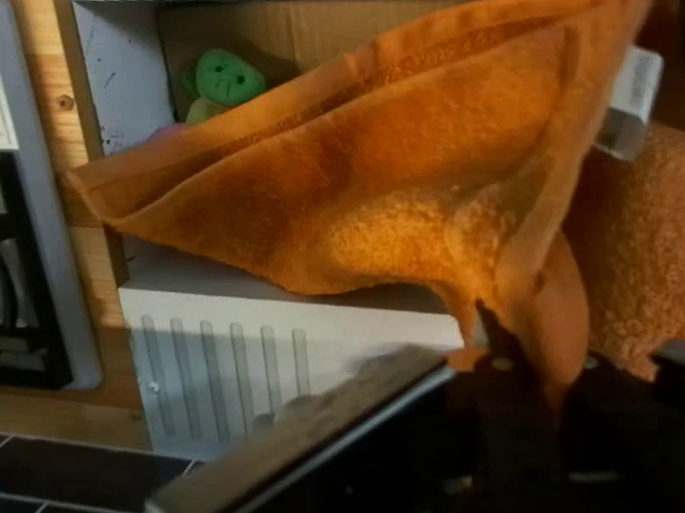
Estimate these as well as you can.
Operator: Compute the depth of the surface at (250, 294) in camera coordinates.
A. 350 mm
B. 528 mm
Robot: A. 350 mm
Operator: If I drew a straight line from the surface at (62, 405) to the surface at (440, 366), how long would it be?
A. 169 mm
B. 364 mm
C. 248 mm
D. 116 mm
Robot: B. 364 mm
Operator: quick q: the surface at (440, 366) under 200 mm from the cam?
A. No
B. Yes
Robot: B. Yes
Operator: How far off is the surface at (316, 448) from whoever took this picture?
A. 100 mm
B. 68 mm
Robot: A. 100 mm
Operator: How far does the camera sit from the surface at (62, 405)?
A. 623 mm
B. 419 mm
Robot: B. 419 mm
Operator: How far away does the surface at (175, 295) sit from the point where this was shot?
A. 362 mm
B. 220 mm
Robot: A. 362 mm
